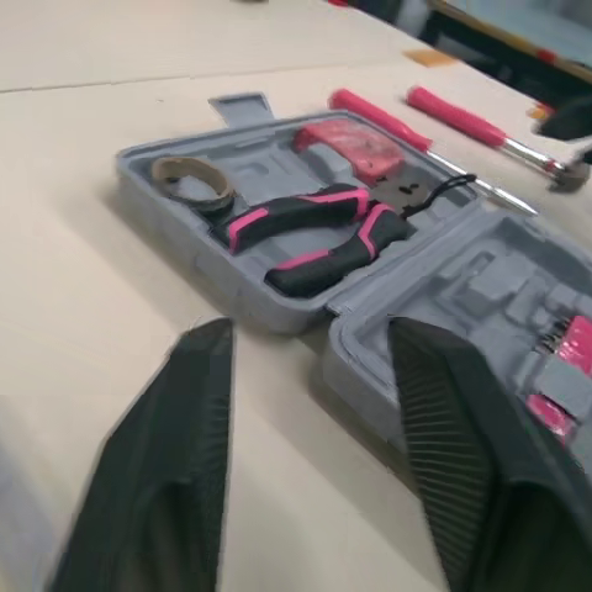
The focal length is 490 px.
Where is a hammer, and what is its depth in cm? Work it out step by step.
Pixel: (569, 178)
Opposite edges: (406, 102), (583, 183)
Apparent size = √((583 − 406)² + (183 − 102)²) = 195 px
Actual size ≈ 17.0 cm
Depth = focal length × actual size ÷ apparent size = 490 × 17.0 ÷ 195 = 42.7 cm
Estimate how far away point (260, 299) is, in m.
0.18
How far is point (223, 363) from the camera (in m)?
0.08
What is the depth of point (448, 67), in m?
0.63
